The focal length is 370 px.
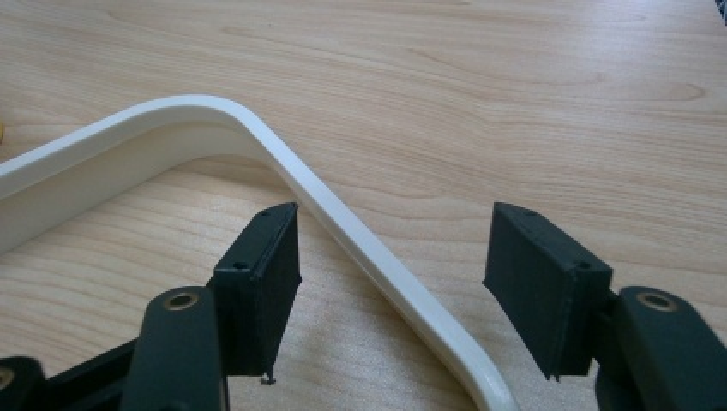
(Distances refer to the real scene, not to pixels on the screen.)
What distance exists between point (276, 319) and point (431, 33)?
191mm

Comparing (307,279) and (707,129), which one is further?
(707,129)

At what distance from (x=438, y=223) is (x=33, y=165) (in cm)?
14.0

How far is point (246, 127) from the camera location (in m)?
0.136

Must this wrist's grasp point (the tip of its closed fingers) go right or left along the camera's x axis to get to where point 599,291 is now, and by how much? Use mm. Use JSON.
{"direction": "right", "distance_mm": 34}

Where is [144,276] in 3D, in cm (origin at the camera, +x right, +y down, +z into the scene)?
(-7.9, 2.6, 13.5)

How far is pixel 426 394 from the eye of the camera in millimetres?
108

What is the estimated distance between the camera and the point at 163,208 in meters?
0.152

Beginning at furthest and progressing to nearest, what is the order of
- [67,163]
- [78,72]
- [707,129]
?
[78,72], [707,129], [67,163]

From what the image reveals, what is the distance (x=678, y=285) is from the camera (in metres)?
0.122

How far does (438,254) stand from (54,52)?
258mm

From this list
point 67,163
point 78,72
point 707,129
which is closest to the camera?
point 67,163

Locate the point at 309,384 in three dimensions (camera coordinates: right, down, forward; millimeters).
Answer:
(-16, 54, 111)

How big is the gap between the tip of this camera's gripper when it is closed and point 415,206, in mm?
36

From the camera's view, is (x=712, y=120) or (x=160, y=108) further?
(x=712, y=120)

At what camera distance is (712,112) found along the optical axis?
16.5 cm

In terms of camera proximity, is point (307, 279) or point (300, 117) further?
point (300, 117)

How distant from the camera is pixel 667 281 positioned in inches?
4.83

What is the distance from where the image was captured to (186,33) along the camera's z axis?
0.747 ft

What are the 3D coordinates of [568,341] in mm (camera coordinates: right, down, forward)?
(39, 26, 69)

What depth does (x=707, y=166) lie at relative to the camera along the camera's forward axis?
0.487 feet

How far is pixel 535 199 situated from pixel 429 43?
0.112 metres

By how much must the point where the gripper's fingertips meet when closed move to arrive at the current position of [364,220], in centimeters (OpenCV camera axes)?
(-0.8, -0.1, 3.0)

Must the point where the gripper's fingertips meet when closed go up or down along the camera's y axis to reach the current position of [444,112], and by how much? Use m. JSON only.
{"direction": "up", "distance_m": 0.050}

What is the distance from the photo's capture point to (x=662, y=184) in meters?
0.145

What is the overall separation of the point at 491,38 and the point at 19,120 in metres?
0.253

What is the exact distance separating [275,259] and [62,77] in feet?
0.712
